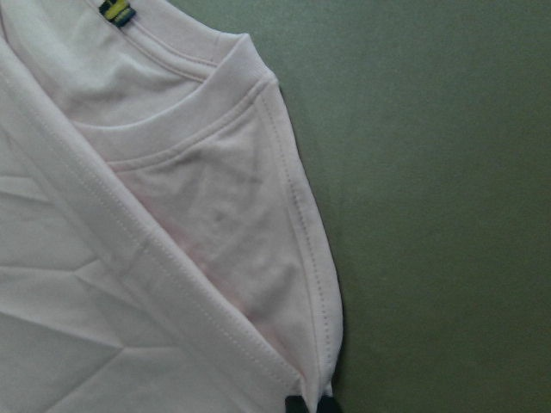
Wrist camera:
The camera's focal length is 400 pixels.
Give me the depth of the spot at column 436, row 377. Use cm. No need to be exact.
approx. 14 cm
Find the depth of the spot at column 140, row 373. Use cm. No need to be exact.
approx. 17 cm
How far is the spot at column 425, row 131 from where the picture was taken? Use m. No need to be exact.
approx. 0.15 m
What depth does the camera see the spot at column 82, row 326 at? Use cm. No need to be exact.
approx. 18 cm
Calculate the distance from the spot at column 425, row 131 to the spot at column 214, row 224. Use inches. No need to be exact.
approx. 4 in
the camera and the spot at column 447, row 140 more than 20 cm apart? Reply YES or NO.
NO
